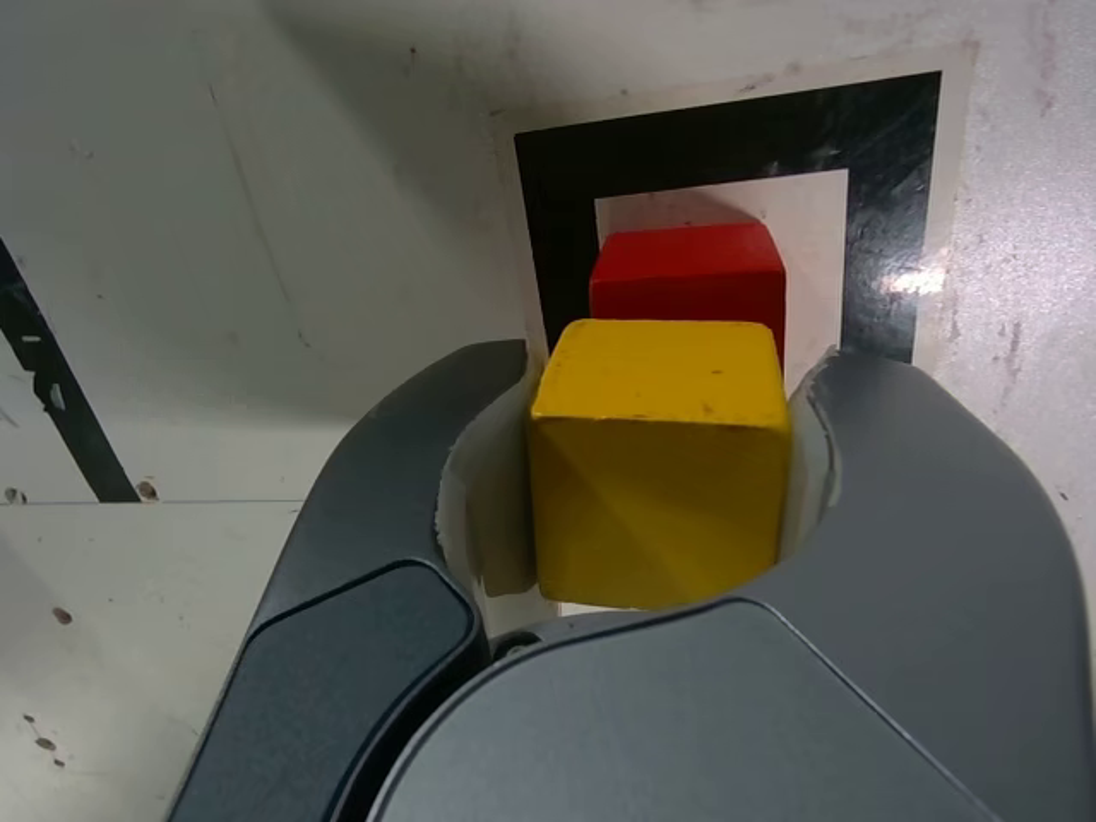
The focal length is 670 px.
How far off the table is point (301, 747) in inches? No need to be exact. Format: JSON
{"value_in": 6}
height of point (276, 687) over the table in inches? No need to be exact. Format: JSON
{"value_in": 5}
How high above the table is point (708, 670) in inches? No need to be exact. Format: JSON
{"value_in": 5}
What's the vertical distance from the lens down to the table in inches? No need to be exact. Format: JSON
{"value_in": 7}
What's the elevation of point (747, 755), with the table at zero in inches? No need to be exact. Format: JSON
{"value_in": 6}
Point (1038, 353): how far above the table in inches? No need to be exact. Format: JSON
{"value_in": 0}
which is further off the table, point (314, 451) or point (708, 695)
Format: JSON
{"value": "point (708, 695)"}
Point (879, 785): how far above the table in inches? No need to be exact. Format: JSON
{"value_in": 6}
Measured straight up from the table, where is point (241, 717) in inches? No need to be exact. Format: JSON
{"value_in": 6}
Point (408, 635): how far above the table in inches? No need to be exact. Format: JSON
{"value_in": 5}
